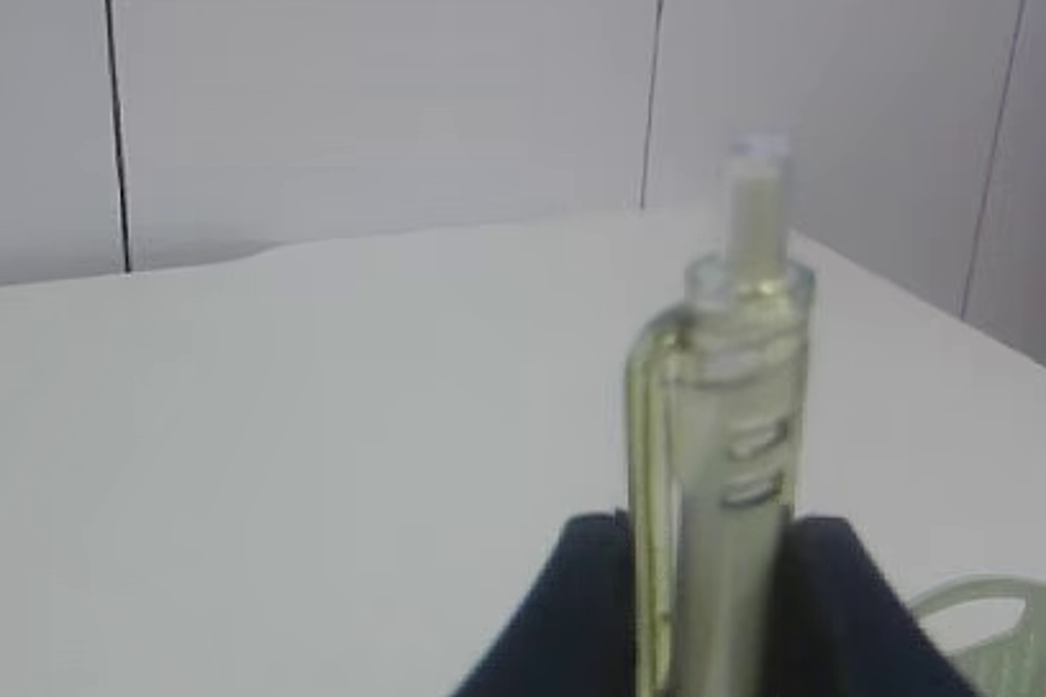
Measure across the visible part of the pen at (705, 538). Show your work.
Actual size ≈ 1.3 cm
Opposite edges: (633, 532), (779, 545)
Size in pixels = √((779 - 633)² + (545 - 532)²) = 147 px
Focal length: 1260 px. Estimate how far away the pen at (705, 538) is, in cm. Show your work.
Depth = focal length × actual size / size in pixels = 1260 × 1.3 / 147 = 11.1 cm
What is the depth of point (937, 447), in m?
0.705
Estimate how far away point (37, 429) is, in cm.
63.5
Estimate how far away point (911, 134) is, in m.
1.157
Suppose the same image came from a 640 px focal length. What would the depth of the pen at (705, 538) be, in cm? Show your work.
Depth = focal length × actual size / size in pixels = 640 × 1.3 / 147 = 5.7 cm
